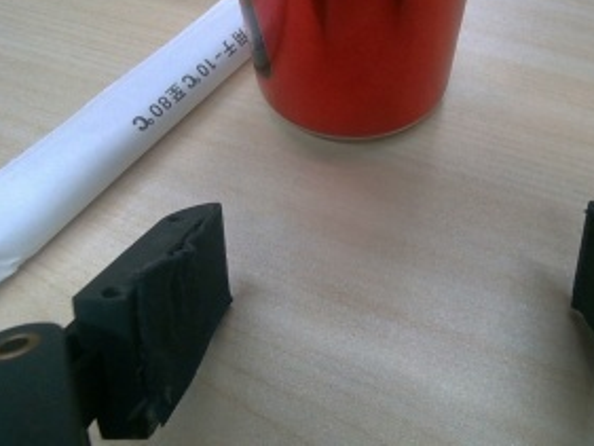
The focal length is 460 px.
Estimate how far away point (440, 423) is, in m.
0.092
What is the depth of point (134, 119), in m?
0.120
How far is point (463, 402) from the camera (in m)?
0.094
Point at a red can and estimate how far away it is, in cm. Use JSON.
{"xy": [354, 1], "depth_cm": 9.1}
